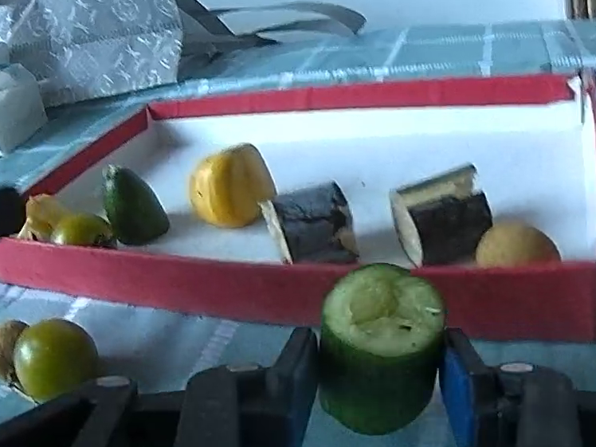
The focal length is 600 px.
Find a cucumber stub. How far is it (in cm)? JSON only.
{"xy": [382, 316], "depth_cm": 13.1}
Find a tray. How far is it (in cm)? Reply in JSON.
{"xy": [532, 133], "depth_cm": 34.4}
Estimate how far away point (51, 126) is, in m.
0.561
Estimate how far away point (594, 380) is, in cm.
17.9
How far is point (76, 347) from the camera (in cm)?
19.7
